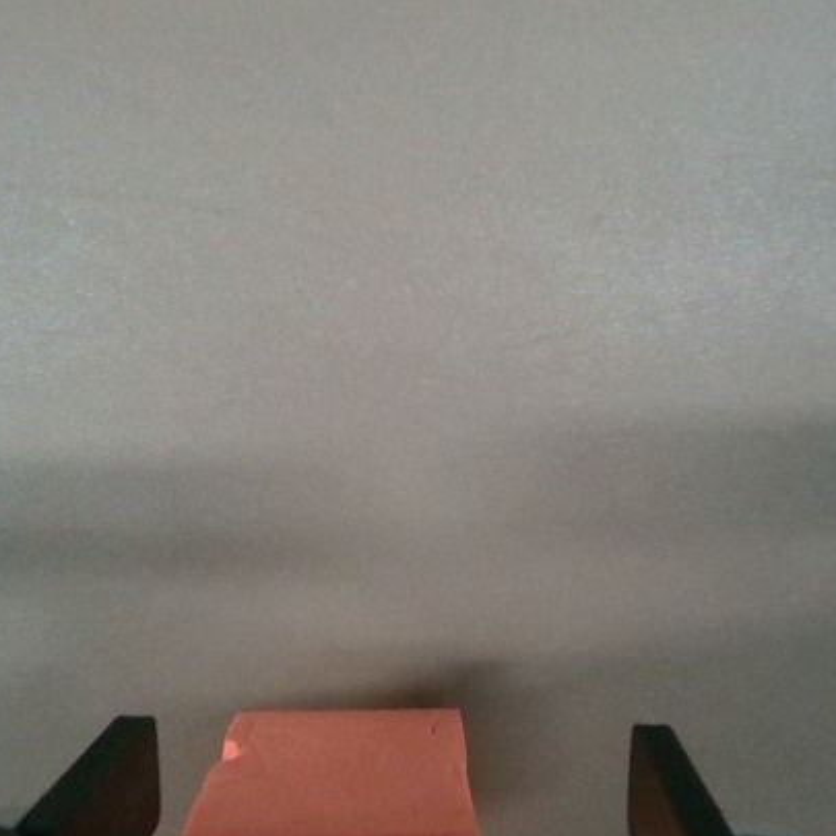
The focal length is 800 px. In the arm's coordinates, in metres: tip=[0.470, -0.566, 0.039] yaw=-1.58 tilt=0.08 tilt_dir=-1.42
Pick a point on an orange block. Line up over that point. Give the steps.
Orange block: pixel (331, 830)
Going straight down, the gripper lands at: (395, 769)
Gap right in the image ~ -0.012 m
Gap up in the image ~ -0.004 m
Image right, in the arm's axes = (cos(yaw), sin(yaw)) = (cos(-1.58), sin(-1.58)) = (-0.009, -1.000)
Image up, in the arm's axes = (-sin(yaw), cos(yaw)) = (1.000, -0.009)
Move = gap right * image right + gap up * image up = -0.012 * (-0.009, -1.000) + (-0.004) * (1.000, -0.009) = (-0.004, 0.012) m
Target = tip + move = (0.470, -0.566) + (-0.004, 0.012) = (0.466, -0.554) m
Distance to move = sqrt((-0.004)**2 + 0.012**2) = 0.013 m
Lined up before the move (within 0.02 m)? 0.013 < 0.02, so yes
